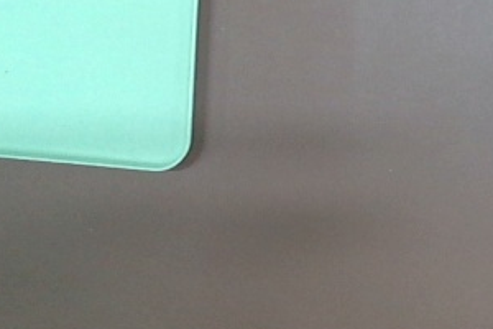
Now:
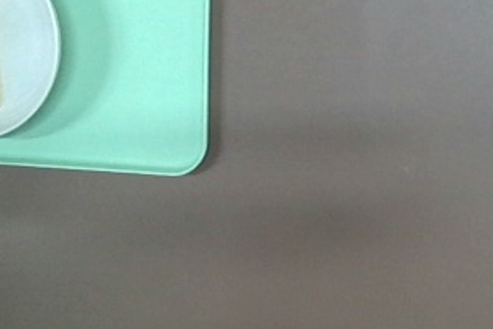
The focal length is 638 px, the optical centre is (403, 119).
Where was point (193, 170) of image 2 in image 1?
[176, 165]
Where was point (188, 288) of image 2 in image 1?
[166, 285]
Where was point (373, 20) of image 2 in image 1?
[362, 21]
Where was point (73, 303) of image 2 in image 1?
[47, 299]
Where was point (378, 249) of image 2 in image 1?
[361, 249]
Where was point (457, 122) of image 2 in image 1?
[443, 125]
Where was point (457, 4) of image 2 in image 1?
[446, 8]
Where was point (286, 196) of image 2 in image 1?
[270, 194]
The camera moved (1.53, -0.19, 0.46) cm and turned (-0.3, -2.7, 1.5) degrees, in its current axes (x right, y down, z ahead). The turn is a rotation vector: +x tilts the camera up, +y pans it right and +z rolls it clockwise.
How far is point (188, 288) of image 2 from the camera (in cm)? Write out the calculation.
Same point in image 1: (166, 285)
Lens distortion: small
With the camera's turn undone = (166, 285) rotated by (0.3, 2.7, -1.5) degrees = (204, 284)
Parallax in x = 204 - 188 = 16 px
Pixels from centre = 204 - 403 = -199 px
Depth = (focal length · move right - pixels from centre · move ahead) / parallax = (638 · 1.53 - (-199) · 0.46) / 16 = (976.14 - (-91.54)) / 16 = 1067.68 / 16 = 66.7 cm
